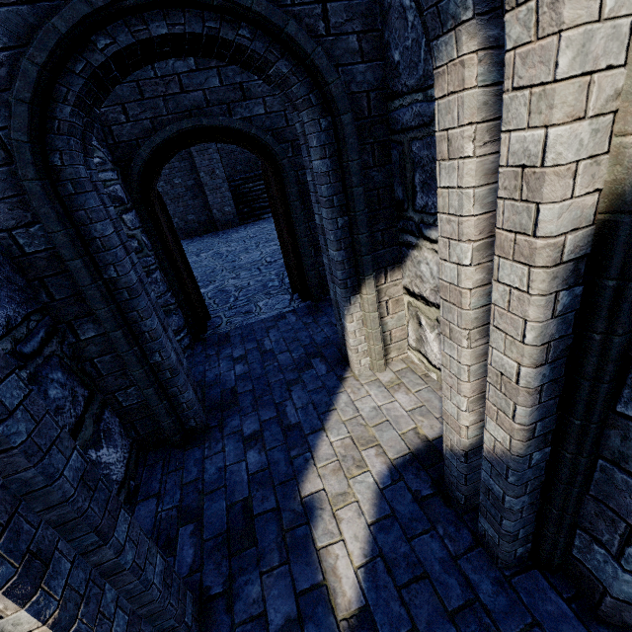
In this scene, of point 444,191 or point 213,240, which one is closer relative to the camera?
point 444,191

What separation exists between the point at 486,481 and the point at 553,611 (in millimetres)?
711

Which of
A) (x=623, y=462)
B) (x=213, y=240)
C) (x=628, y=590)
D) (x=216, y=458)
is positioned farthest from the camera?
(x=213, y=240)

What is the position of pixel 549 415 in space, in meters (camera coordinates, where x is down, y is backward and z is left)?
(0.40, -1.27, -0.94)

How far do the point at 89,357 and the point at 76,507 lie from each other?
173 cm

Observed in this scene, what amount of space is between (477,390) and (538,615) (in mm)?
1159

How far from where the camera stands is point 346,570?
192cm

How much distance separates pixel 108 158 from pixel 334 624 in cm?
476

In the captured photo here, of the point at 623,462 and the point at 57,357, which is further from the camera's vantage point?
the point at 57,357

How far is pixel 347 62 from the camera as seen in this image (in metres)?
2.33

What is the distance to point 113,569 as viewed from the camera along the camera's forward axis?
4.50ft

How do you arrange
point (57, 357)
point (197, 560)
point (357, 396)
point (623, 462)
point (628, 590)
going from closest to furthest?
point (623, 462)
point (628, 590)
point (197, 560)
point (57, 357)
point (357, 396)

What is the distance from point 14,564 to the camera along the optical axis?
2.82 ft

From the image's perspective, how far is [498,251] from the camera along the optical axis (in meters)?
1.09

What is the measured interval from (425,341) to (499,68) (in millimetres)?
2420

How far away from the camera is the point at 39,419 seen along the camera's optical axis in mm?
1150

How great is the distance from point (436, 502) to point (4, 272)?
328cm

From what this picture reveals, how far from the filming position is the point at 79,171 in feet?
7.00

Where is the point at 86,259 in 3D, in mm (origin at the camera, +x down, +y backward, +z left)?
(-405, -2256, 1639)

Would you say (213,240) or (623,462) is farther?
(213,240)

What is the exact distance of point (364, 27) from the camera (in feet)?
7.47

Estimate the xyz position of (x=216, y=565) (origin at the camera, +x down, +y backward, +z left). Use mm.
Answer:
(1651, -2092, 657)

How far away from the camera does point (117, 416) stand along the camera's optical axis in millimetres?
2871
